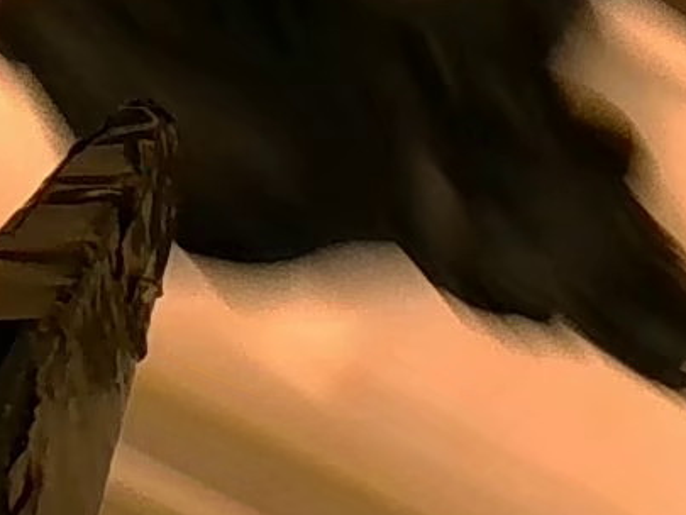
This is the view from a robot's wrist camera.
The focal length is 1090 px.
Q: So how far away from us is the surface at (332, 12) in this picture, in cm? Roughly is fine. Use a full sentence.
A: From where the picture was taken, the surface at (332, 12) is about 29 cm away.
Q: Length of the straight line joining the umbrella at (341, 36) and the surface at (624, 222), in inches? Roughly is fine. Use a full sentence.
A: distance from the umbrella at (341, 36) to the surface at (624, 222) is roughly 4 in
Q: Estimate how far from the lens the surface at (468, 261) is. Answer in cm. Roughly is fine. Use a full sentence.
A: The surface at (468, 261) appears at a camera distance of 32 cm.
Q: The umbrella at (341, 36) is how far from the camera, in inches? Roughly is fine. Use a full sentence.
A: The estimated depth of the umbrella at (341, 36) from the camera is 12 in.
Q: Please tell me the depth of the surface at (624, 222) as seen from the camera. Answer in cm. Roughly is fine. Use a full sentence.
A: From the viewpoint of this photo, the surface at (624, 222) is 34 cm away.
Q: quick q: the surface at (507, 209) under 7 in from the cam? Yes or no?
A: No
